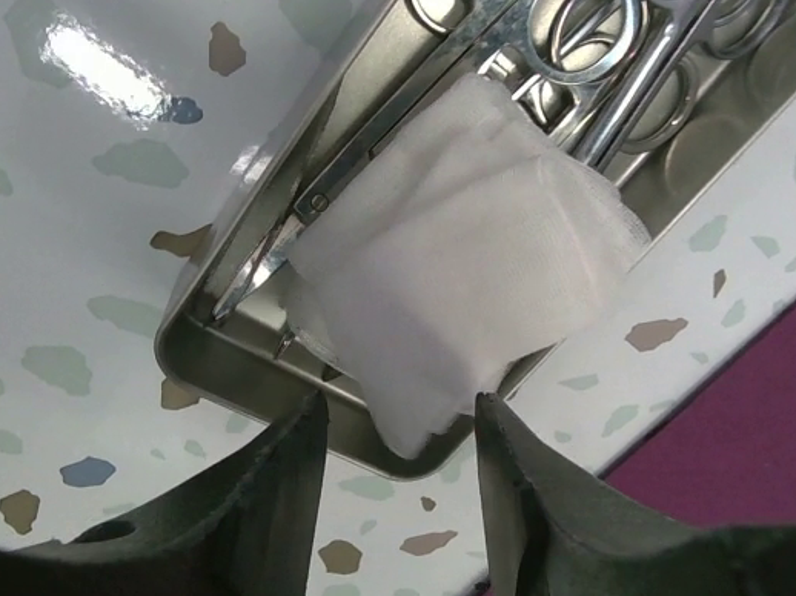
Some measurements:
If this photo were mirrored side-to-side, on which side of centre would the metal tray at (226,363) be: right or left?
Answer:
right
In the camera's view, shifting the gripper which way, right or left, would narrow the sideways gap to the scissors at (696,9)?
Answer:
right
